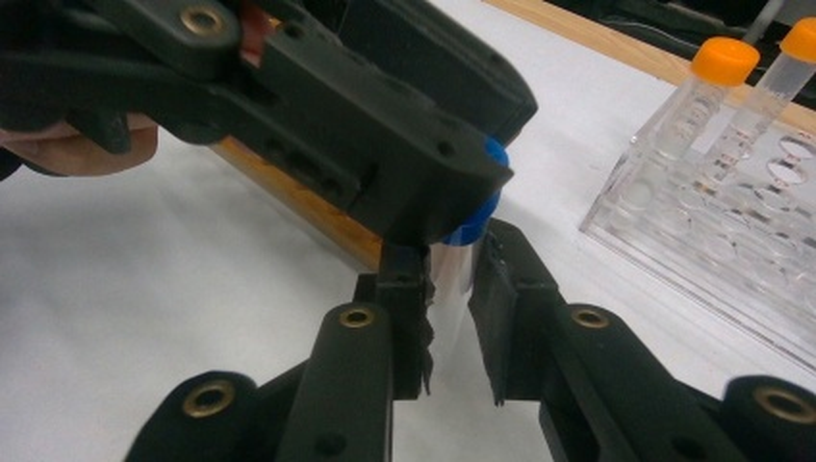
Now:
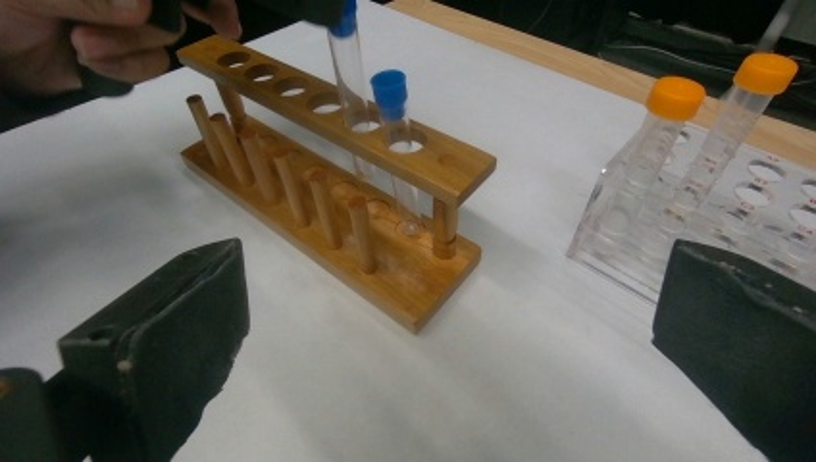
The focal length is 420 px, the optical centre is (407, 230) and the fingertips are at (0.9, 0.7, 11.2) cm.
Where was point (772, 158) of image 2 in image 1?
[804, 135]
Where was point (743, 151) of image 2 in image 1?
[776, 125]
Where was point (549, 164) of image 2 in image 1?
[561, 134]
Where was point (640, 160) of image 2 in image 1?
[672, 129]
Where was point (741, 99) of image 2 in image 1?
[786, 67]
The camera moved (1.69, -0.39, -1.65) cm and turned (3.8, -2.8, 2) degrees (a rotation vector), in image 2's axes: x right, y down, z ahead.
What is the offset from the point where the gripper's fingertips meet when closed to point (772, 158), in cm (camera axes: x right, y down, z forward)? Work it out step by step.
Match in image 1: (804, 135)
Lens distortion: small
Without the rotation = (804, 135) rotated by (-3.8, 2.8, -2) degrees = (835, 145)
Disparity in x = 835 − 772 = 63 px
Pixels from centre = 835 − 407 = 428 px
Depth = (focal length × move right − pixels from centre × move ahead) ÷ disparity = (420 × 1.69 − 428 × (-1.65)) ÷ 63 = (709.8 − (-706.2)) ÷ 63 = 1416 ÷ 63 = 22.5 cm
Right of the camera ≈ 19.8 cm
Down from the camera ≈ -3.9 cm
Offset = (right, down, depth) − fingertips = (19.8, -3.9, 22.5) − (0.9, 0.7, 11.2) = (18.9, -4.6, 11.3) cm
Between the fingers? no
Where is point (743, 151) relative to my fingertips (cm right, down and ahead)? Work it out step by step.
Match in image 1: (776, 125)
Lens distortion: small
Without the rotation = (776, 125) rotated by (-3.8, 2.8, -2) degrees = (804, 137)
Disparity in x = 804 − 743 = 61 px
Pixels from centre = 804 − 407 = 397 px
Depth = (focal length × move right − pixels from centre × move ahead) ÷ disparity = (420 × 1.69 − 397 × (-1.65)) ÷ 61 = (709.8 − (-655.05)) ÷ 61 = 1364.85 ÷ 61 = 22.4 cm
Right of the camera ≈ 18.2 cm
Down from the camera ≈ -4.3 cm
Offset = (right, down, depth) − fingertips = (18.2, -4.3, 22.4) − (0.9, 0.7, 11.2) = (17.3, -5.0, 11.2) cm
Between the fingers? no
